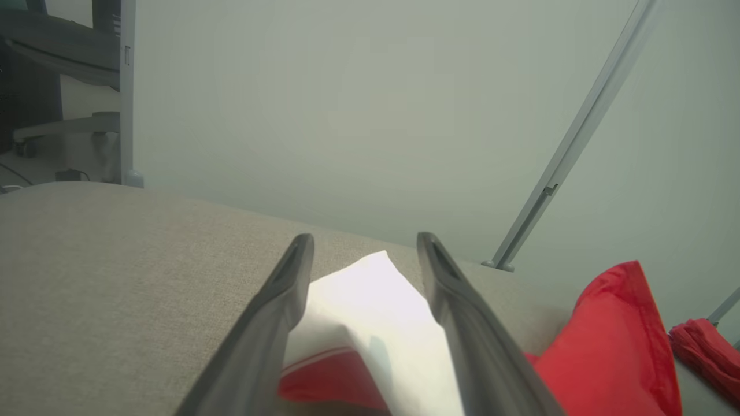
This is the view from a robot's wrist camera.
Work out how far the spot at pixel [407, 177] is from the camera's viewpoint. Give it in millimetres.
699 millimetres
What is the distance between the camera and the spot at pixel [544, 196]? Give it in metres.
0.757 metres
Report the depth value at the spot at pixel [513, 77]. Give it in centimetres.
62.0 centimetres
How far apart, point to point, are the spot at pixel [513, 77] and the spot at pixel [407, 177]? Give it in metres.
0.319 metres
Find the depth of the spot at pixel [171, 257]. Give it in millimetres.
269 millimetres
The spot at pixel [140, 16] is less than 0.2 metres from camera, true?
no
